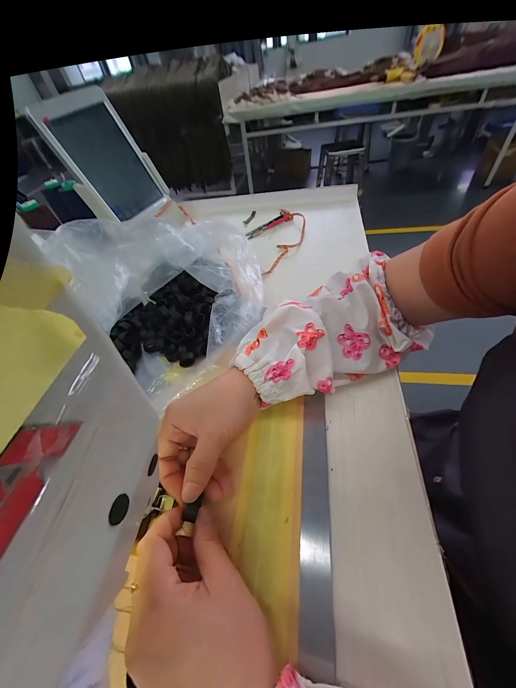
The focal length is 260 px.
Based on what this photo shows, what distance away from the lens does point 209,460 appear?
0.195 meters

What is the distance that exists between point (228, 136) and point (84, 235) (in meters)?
2.447

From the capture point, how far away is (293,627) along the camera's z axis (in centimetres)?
16.9

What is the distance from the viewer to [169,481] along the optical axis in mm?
205

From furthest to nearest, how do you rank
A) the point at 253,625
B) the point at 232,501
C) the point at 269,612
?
the point at 232,501 > the point at 269,612 > the point at 253,625

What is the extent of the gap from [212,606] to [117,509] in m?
0.101

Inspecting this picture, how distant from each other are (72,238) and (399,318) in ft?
1.363

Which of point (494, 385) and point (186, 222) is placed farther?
point (186, 222)

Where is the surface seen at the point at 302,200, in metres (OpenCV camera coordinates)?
(0.097, -0.312, 0.568)

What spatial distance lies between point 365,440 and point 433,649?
131 millimetres

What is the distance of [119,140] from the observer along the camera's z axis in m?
0.490

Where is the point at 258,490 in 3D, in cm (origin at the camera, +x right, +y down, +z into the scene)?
(0.0, 12.6, 22.3)

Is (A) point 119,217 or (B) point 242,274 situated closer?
(B) point 242,274

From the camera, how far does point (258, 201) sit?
23.29 inches

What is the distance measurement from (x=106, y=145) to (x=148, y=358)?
1.393 feet

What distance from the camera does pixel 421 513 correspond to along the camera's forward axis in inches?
8.08

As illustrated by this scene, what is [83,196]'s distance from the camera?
1.507 ft

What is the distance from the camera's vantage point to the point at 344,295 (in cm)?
27.0

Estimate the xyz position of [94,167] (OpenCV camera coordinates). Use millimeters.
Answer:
(-283, -306, 451)

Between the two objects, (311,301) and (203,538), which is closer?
(203,538)

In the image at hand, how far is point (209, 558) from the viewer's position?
173 mm

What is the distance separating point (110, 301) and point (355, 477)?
0.297m

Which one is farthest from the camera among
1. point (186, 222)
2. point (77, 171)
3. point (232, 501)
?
point (186, 222)
